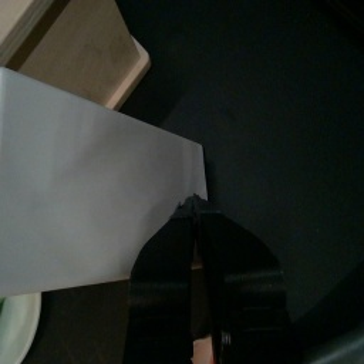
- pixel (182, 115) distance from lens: 21 cm
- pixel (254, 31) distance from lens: 22 cm
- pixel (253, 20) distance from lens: 22 cm
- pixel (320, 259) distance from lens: 17 cm
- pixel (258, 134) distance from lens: 20 cm
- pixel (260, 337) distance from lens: 7 cm
